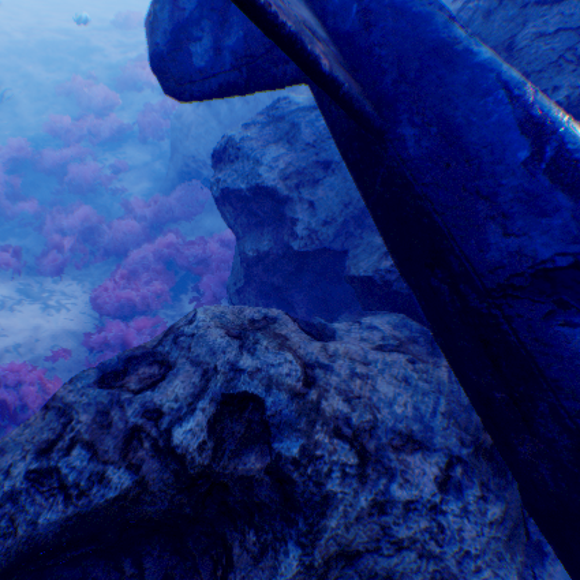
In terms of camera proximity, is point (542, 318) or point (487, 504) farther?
point (487, 504)

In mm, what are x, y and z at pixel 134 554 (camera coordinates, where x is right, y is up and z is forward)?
(-1011, -1721, 2600)

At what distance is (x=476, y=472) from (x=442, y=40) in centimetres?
264

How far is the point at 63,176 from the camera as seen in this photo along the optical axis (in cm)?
1237

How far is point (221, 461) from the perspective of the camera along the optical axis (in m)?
2.36

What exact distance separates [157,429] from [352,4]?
3029mm

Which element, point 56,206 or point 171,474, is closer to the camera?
point 171,474

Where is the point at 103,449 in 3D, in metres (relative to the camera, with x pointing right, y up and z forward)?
(-1.03, -0.88, 2.22)

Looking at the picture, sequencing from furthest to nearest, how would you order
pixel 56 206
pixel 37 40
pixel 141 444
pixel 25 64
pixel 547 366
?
pixel 37 40, pixel 25 64, pixel 56 206, pixel 547 366, pixel 141 444

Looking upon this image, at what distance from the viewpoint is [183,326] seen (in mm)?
3007

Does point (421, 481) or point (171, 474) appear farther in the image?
point (421, 481)

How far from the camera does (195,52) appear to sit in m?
3.91

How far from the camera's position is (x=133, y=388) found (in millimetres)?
2533

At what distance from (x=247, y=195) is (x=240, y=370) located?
364cm

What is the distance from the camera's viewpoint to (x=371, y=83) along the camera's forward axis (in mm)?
3038

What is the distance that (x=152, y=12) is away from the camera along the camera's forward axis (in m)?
4.18

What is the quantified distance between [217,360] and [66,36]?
78.7 feet

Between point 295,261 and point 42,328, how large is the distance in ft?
17.2

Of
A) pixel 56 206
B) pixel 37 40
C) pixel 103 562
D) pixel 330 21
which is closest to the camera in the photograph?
pixel 103 562

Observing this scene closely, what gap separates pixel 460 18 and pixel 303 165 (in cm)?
260

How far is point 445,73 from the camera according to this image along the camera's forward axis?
9.35ft

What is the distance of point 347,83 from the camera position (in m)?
2.63

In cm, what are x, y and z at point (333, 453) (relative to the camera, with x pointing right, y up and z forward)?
(23, -93, 244)
